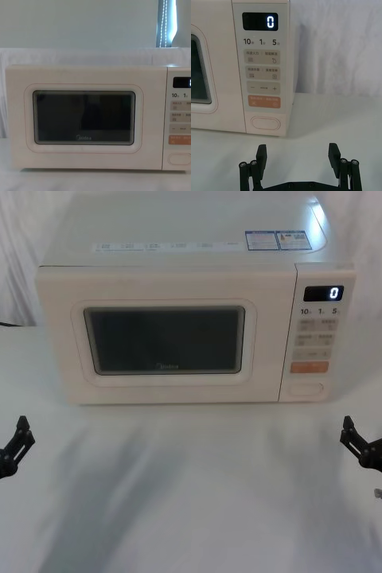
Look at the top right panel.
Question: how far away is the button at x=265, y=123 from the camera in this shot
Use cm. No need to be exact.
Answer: 30 cm

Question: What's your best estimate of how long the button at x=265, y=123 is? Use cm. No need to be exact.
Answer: 6 cm

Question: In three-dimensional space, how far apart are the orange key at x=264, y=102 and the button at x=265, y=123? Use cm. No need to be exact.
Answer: 5 cm

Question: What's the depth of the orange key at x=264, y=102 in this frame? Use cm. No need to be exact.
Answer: 28 cm

